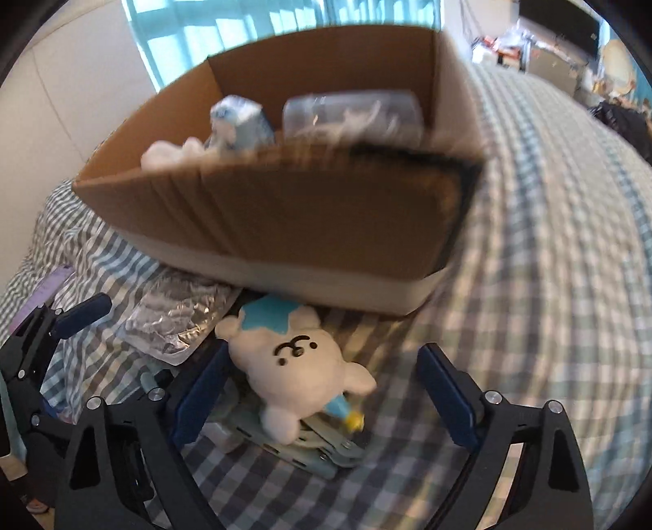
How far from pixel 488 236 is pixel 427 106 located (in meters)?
0.123

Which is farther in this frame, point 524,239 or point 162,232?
point 524,239

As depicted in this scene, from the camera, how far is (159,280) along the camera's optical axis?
0.518 ft

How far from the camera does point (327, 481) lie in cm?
9.0

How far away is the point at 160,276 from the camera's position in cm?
16.7

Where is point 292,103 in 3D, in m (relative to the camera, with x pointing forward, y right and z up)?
(0.136, -0.021, 0.111)

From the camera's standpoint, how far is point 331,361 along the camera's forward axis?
0.098 metres

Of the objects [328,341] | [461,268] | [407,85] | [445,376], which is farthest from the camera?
[407,85]

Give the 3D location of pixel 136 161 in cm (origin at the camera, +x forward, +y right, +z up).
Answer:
(13.9, -14.6, 8.7)

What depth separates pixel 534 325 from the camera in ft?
0.298

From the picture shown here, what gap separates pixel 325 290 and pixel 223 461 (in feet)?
0.343

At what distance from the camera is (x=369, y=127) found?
5.46 inches

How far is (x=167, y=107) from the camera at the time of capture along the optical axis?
0.147 meters

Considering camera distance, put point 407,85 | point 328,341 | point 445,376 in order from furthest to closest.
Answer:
point 407,85 → point 328,341 → point 445,376

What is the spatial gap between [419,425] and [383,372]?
3.3 centimetres

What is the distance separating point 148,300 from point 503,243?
0.767 ft

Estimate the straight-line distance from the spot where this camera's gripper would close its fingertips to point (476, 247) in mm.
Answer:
105

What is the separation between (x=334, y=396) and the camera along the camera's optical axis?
3.74 inches

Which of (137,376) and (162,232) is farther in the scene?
(137,376)

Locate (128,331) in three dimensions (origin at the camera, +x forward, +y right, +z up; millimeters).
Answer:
(117, -121, -35)

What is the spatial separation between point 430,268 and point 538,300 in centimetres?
8.6

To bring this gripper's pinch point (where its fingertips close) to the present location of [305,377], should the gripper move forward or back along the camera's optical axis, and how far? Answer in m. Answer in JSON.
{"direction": "back", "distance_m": 0.038}

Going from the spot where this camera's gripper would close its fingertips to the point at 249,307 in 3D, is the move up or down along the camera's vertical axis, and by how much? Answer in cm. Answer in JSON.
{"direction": "up", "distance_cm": 2.1}

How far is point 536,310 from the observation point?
0.306 ft

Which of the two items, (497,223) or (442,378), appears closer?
(442,378)

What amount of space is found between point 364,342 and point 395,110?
0.146m

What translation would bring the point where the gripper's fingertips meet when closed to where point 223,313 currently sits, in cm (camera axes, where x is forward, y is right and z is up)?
(0.8, -6.1, 1.4)
